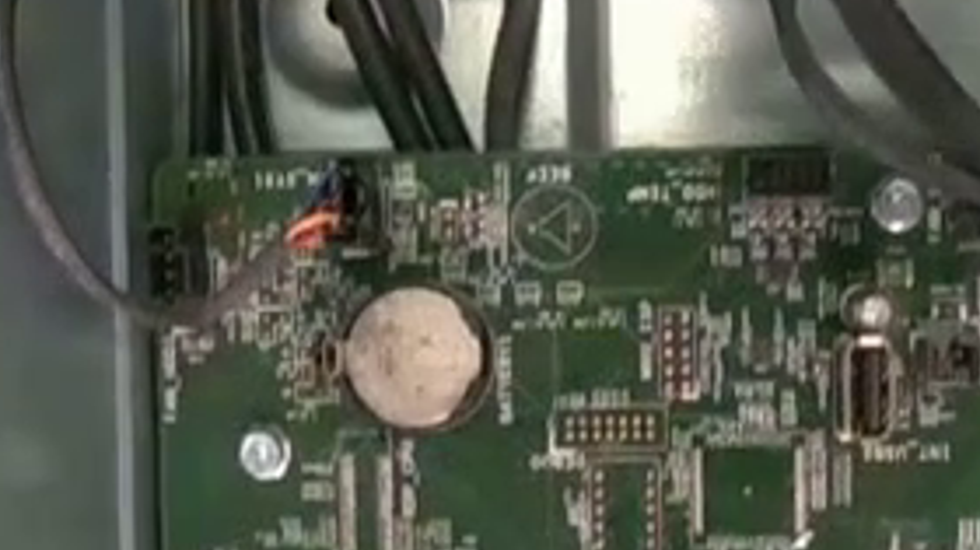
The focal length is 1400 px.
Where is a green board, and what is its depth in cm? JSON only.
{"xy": [747, 502], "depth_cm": 20.7}
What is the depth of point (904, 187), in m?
0.203
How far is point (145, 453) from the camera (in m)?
0.206
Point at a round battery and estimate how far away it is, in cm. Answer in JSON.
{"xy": [414, 359], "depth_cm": 20.1}
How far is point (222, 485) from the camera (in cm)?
20.9
